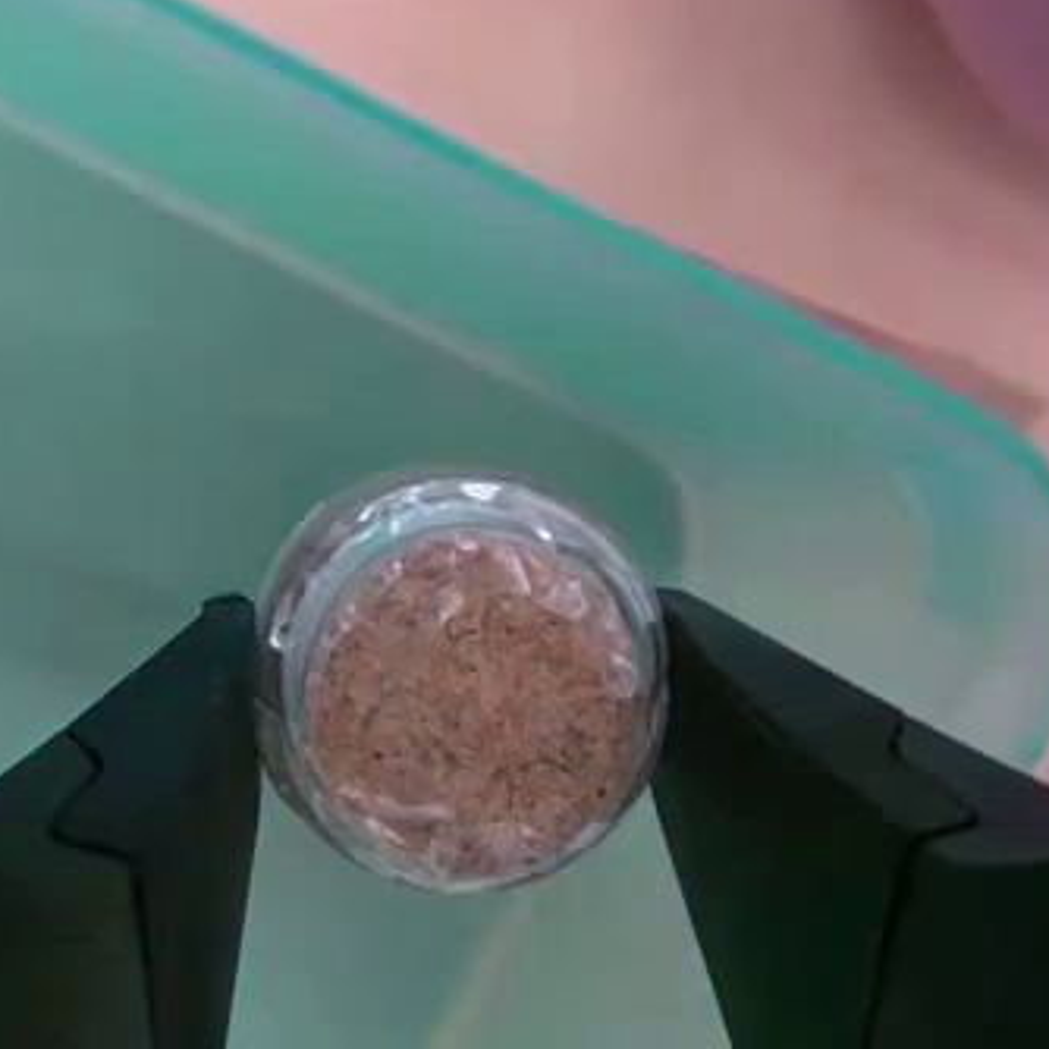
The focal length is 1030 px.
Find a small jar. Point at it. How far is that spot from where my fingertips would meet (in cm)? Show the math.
Where the fingertips would meet: pixel (474, 650), depth ~ 10.9 cm
Small jar: pixel (460, 686), depth ~ 8.7 cm
Forward = object depth - fingertip depth = 8.7 - 10.9 = -2.2 cm
Right of the fingertips ~ -0.3 cm
Down from the fingertips ~ -0.1 cm
Total distance = sqrt(forward**2 + right**2 + down**2) = sqrt((-2.2)**2 + (-0.3)**2 + (-0.1)**2) = 2.2 cm
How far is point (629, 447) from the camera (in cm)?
15.3
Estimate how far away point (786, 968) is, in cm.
7.4
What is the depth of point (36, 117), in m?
0.143
